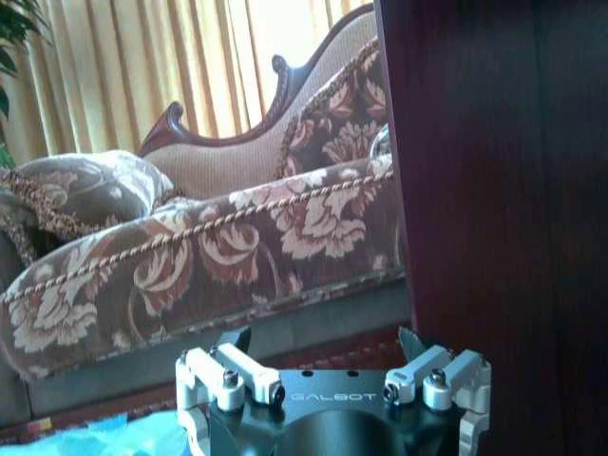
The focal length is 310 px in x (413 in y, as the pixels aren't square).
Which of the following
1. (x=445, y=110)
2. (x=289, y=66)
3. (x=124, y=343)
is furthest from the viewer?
(x=289, y=66)

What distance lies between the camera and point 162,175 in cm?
143.7

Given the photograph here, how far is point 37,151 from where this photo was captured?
2.167m

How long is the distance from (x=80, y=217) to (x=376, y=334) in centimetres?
81.2

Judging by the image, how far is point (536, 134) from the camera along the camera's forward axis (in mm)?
376

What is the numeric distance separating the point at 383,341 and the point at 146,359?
23.43 inches

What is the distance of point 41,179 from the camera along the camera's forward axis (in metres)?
0.817

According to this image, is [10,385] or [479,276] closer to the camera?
[479,276]

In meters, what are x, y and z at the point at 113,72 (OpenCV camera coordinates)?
(-1.371, -0.856, 2.165)

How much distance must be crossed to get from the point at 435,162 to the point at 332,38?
57.81 inches

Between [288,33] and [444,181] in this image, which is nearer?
[444,181]

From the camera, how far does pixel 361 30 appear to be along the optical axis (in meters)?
1.632

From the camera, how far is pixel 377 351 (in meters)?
0.778

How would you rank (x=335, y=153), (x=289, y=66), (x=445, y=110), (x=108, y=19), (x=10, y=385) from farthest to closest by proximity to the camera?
(x=108, y=19), (x=289, y=66), (x=335, y=153), (x=10, y=385), (x=445, y=110)

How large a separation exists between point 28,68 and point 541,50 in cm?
291.8

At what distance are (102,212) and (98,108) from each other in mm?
1739

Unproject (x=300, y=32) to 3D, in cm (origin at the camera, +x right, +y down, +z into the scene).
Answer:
(-4.7, -107.8, 219.8)

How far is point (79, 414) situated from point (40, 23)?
7.392 ft

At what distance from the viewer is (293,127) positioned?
1.321 meters

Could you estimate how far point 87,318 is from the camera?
66.9 cm

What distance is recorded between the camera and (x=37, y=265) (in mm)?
704

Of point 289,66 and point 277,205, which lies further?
point 289,66

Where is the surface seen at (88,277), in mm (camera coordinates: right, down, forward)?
(-483, 73, 676)
